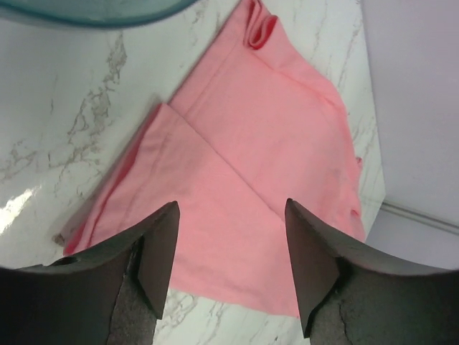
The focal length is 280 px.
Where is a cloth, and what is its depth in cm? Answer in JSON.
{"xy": [252, 134], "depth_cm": 28.7}
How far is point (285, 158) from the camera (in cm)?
34.8
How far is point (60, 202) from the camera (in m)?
0.168
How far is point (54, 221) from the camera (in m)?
0.168
